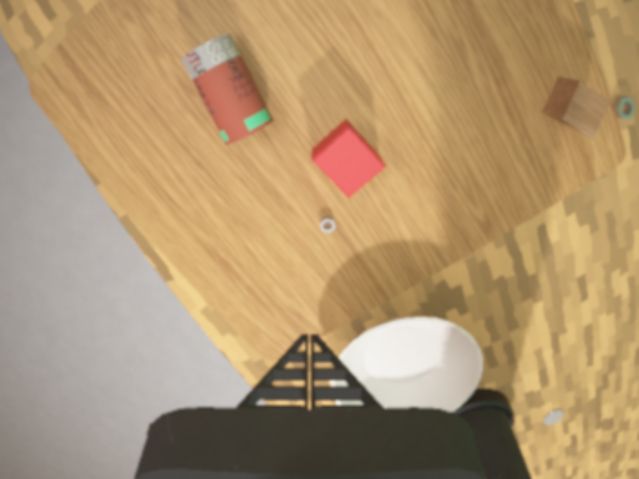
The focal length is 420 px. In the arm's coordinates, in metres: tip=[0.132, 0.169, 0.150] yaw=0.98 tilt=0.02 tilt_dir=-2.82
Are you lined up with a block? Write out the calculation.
Block: pixel (347, 158)
Going straight down, the gripper lands at: (312, 224)
Gap right in the image ~ 0.021 m
Gap up in the image ~ 0.056 m
Image right, in the arm's axes = (cos(yaw), sin(yaw)) = (cos(0.98), sin(0.98)) = (0.557, 0.830)
Image up, in the arm's axes = (-sin(yaw), cos(yaw)) = (-0.830, 0.557)
Move = gap right * image right + gap up * image up = 0.021 * (0.557, 0.830) + 0.056 * (-0.830, 0.557) = (-0.035, 0.049) m
Goal = tip + move = (0.132, 0.169) + (-0.035, 0.049) = (0.097, 0.218) m
Length of the move = sqrt((-0.035)**2 + 0.049**2) = 0.060 m
Lined up (within 0.02 m)? 0.060 >= 0.02, so no
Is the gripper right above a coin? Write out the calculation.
Coin: pixel (552, 416)
Going straight down, the gripper lands at: (312, 224)
Gap right in the image ~ 0.274 m
Gap up in the image ~ -0.222 m
Image right, in the arm's axes = (cos(yaw), sin(yaw)) = (cos(0.98), sin(0.98)) = (0.557, 0.830)
Image up, in the arm's axes = (-sin(yaw), cos(yaw)) = (-0.830, 0.557)
Move = gap right * image right + gap up * image up = 0.274 * (0.557, 0.830) + (-0.222) * (-0.830, 0.557) = (0.337, 0.104) m
Goal = tip + move = (0.132, 0.169) + (0.337, 0.104) = (0.469, 0.273) m
Length of the move = sqrt(0.337**2 + 0.104**2) = 0.353 m
Lined up (within 0.02 m)? 0.353 >= 0.02, so no
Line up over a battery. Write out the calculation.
Battery: pixel (227, 87)
Going straight down, the gripper lands at: (312, 224)
Gap right in the image ~ -0.048 m
Gap up in the image ~ 0.099 m
Image right, in the arm's axes = (cos(yaw), sin(yaw)) = (cos(0.98), sin(0.98)) = (0.557, 0.830)
Image up, in the arm's axes = (-sin(yaw), cos(yaw)) = (-0.830, 0.557)
Move = gap right * image right + gap up * image up = -0.048 * (0.557, 0.830) + 0.099 * (-0.830, 0.557) = (-0.109, 0.015) m
Goal = tip + move = (0.132, 0.169) + (-0.109, 0.015) = (0.023, 0.184) m
Length of the move = sqrt((-0.109)**2 + 0.015**2) = 0.110 m
Already lined up (within 0.02 m)? 0.110 >= 0.02, so no
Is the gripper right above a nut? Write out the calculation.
Nut: pixel (619, 107)
Going straight down, the gripper lands at: (312, 224)
Gap right in the image ~ 0.222 m
Gap up in the image ~ 0.110 m
Image right, in the arm's axes = (cos(yaw), sin(yaw)) = (cos(0.98), sin(0.98)) = (0.557, 0.830)
Image up, in the arm's axes = (-sin(yaw), cos(yaw)) = (-0.830, 0.557)
Move = gap right * image right + gap up * image up = 0.222 * (0.557, 0.830) + 0.110 * (-0.830, 0.557) = (0.032, 0.246) m
Goal = tip + move = (0.132, 0.169) + (0.032, 0.246) = (0.164, 0.415) m
Length of the move = sqrt(0.032**2 + 0.246**2) = 0.248 m
Lined up (within 0.02 m)? 0.248 >= 0.02, so no
